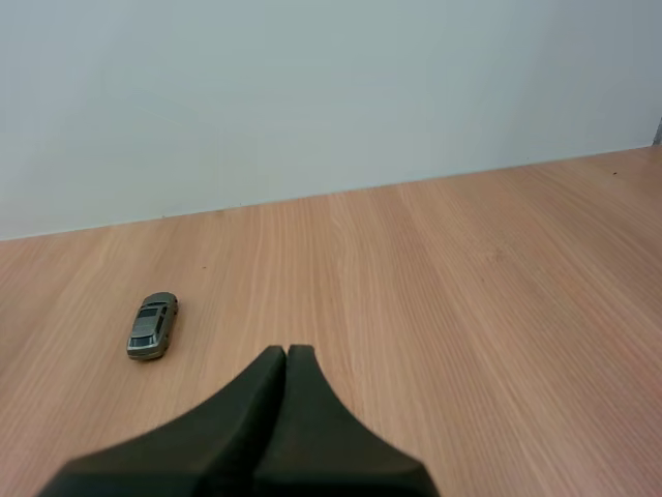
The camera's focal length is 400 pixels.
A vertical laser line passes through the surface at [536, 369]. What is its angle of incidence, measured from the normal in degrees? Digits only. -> 0
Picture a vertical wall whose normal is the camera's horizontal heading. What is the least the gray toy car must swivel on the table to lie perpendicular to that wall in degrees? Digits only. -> 0
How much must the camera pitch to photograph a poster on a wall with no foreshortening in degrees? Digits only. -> 34
